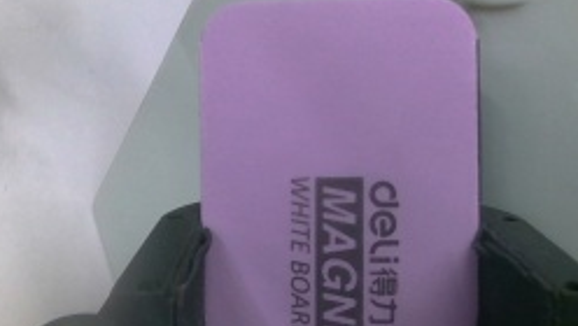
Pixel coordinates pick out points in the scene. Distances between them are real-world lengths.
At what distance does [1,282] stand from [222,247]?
194 mm

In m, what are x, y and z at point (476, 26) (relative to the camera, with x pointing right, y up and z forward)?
(0.040, 0.029, 0.111)

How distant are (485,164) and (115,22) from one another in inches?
12.28

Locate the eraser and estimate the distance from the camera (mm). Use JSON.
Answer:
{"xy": [339, 220], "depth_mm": 84}

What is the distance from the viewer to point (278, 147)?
0.09 m

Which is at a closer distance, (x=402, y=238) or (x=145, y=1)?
(x=402, y=238)

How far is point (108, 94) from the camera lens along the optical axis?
1.036 ft

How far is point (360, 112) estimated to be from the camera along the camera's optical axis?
0.09 meters

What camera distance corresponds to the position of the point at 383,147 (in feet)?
0.28

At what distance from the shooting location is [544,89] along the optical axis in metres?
0.10

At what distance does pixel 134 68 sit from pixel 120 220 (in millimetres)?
132

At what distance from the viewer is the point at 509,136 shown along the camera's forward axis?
0.11 m

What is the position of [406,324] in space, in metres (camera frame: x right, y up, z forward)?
(0.019, -0.027, 0.081)

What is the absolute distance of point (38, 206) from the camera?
260 millimetres

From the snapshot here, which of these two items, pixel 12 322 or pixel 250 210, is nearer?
pixel 250 210

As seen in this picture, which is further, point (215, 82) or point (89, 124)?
point (89, 124)

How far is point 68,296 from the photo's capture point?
234 mm
